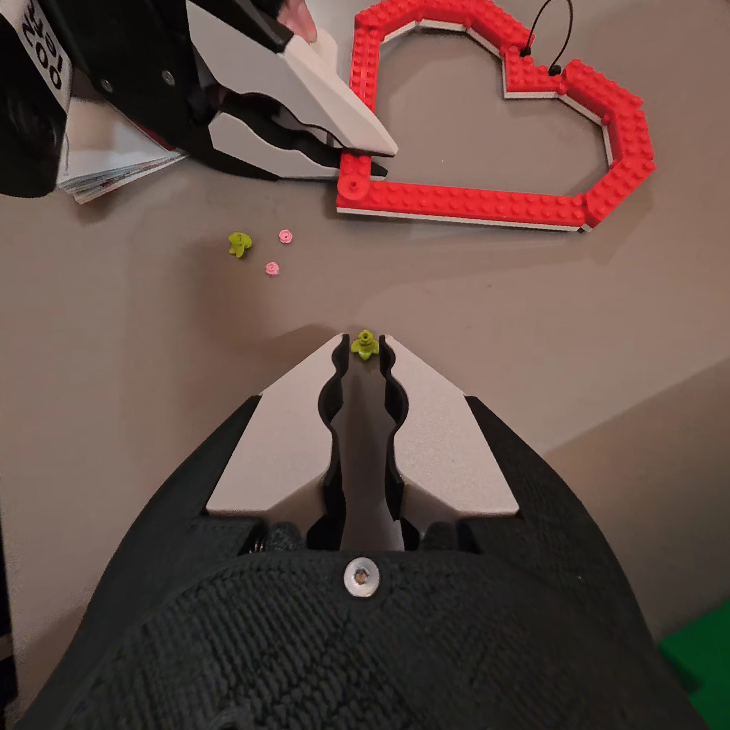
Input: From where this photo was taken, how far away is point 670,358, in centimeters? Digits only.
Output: 15.1
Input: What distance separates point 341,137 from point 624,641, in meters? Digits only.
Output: 0.196
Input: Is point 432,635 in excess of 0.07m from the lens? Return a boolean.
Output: false
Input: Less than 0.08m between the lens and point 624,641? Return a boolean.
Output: true
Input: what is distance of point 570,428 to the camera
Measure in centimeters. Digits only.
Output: 14.8
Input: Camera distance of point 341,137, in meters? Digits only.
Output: 0.154
